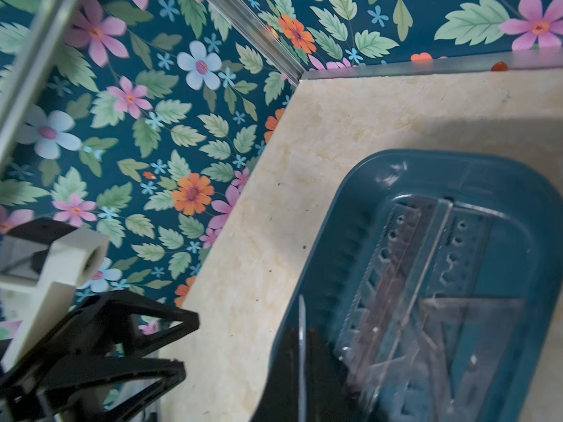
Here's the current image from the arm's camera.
Prompt: Now find how far the point at (x=489, y=262) is from the point at (x=512, y=291). Give it in cm. Roughly is fine. Write numbers in words.
Response: two centimetres

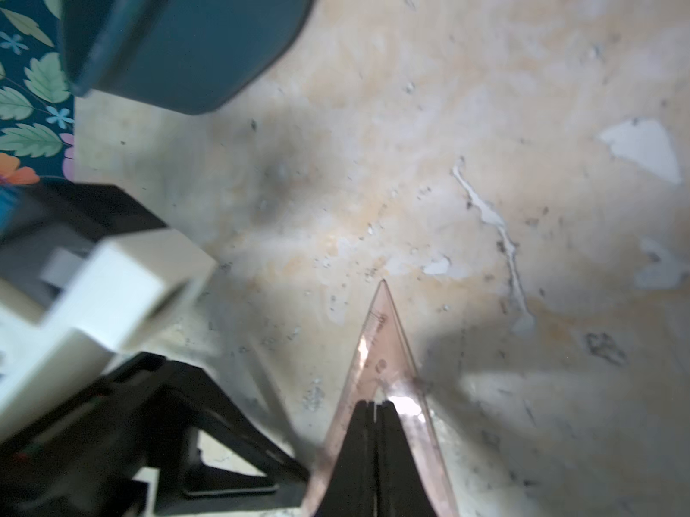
Prompt: Now find how far the point at (x=67, y=216) is from the point at (x=255, y=77). Give it in cm. Roughly is fine. Write numbers in words.
Response: twelve centimetres

